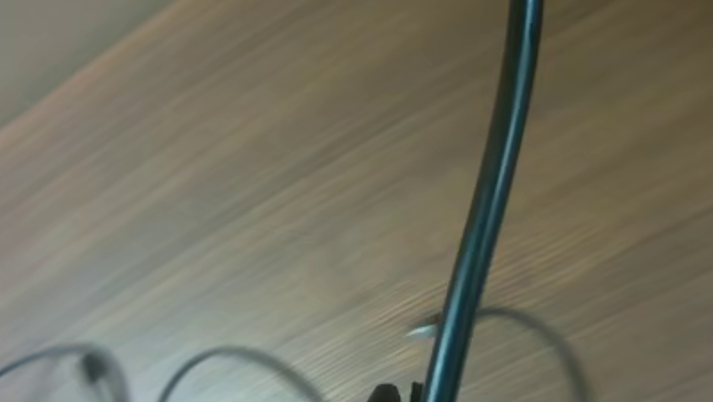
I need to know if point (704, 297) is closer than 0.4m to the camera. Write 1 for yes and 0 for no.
1
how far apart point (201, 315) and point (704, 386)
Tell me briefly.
Point (201, 315) and point (704, 386) are 315mm apart.
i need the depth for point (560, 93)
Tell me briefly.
Point (560, 93) sits 349mm from the camera.
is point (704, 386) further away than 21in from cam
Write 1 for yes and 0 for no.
0
